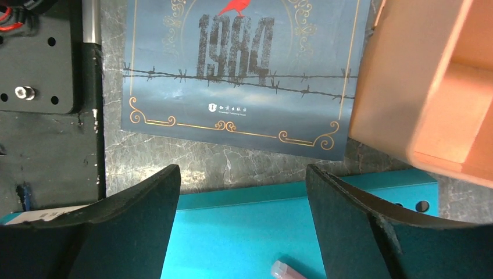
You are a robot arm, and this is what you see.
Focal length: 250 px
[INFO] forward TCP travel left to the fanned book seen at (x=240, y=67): 0.05 meters
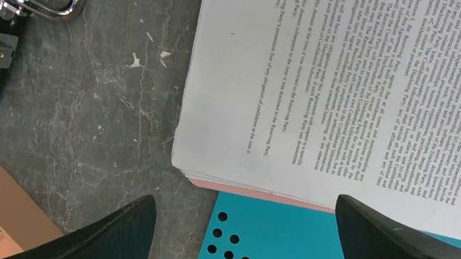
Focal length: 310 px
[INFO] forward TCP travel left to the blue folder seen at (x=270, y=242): 0.03 meters
